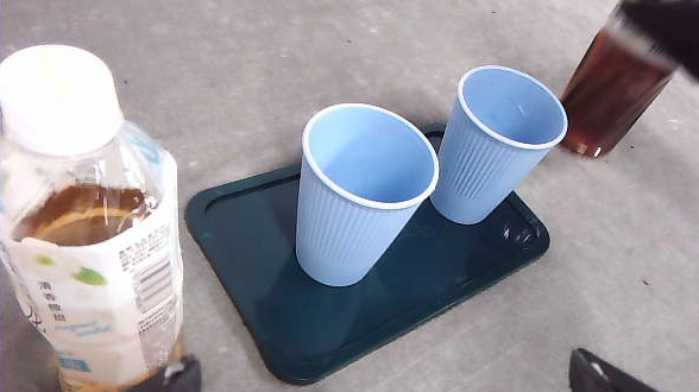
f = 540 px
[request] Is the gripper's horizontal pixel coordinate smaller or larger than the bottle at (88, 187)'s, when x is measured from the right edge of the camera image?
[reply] Smaller
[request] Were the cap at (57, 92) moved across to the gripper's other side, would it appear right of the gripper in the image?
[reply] Yes
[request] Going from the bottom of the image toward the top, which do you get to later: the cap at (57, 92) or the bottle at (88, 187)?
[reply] The cap
